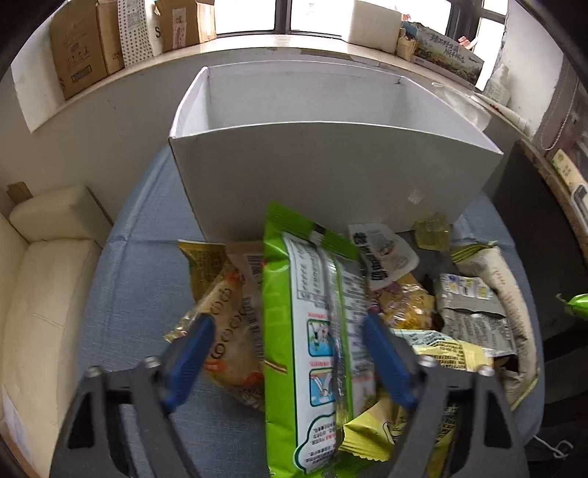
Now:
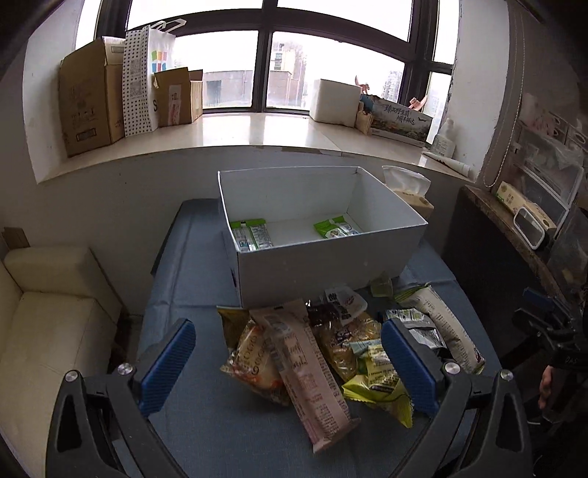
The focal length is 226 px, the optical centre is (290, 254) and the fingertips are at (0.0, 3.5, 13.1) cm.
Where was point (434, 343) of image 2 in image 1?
[504, 342]
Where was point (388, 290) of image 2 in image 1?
[440, 241]
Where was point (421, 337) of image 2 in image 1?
[488, 330]
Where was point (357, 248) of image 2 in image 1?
[400, 158]
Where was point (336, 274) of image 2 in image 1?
[367, 201]
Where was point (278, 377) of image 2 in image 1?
[258, 369]
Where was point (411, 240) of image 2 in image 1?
[477, 174]
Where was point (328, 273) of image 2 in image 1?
[353, 196]
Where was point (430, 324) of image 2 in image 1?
[499, 309]
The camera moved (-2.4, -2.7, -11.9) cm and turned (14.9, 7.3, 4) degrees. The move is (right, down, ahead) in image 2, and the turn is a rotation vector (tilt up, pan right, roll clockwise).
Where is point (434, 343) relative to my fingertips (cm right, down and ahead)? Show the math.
Match in image 1: (504, 342)
Lens distortion: too large to triangulate
Depth ≈ 22.1 cm
Right of the camera ≈ 17.8 cm
Down from the camera ≈ 10.9 cm
From the fingertips = (right, down, depth) − fingertips = (17.8, 10.9, 22.1) − (0.0, 3.5, 13.1) = (17.8, 7.4, 9.0) cm
Between the fingers? no
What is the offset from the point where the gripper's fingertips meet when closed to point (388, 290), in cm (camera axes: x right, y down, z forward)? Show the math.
Match in image 1: (440, 241)
Lens distortion: too large to triangulate
Depth ≈ 32.4 cm
Right of the camera ≈ 15.2 cm
Down from the camera ≈ 5.5 cm
From the fingertips = (right, down, depth) − fingertips = (15.2, 5.5, 32.4) − (0.0, 3.5, 13.1) = (15.2, 2.0, 19.3) cm
Between the fingers? no
